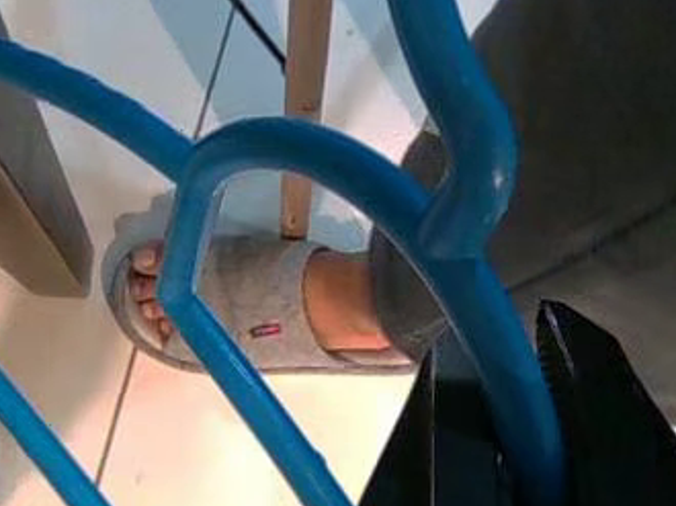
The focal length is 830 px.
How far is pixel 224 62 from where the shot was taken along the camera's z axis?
706mm

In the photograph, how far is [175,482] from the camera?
2.152 feet

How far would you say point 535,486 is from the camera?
2.98 inches

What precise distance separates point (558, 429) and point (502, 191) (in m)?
0.02

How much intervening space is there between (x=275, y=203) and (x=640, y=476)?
2.054 ft

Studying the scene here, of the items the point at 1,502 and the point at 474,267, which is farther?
the point at 1,502

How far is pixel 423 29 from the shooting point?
2.46 inches

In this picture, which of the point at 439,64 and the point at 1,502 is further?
the point at 1,502

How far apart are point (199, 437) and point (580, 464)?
615 millimetres

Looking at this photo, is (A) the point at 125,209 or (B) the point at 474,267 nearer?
(B) the point at 474,267

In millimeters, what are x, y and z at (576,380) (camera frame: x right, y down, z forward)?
(23, 12, 80)

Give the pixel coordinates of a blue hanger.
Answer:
[439,105]

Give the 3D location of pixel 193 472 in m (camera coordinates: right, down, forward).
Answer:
(-0.108, 0.166, 0.658)

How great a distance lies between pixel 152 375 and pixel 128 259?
0.307 ft

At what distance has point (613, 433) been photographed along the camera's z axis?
0.247 feet

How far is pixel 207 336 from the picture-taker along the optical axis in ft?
0.41

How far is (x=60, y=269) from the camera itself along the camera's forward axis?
54.8cm

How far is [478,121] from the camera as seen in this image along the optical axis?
0.211 feet
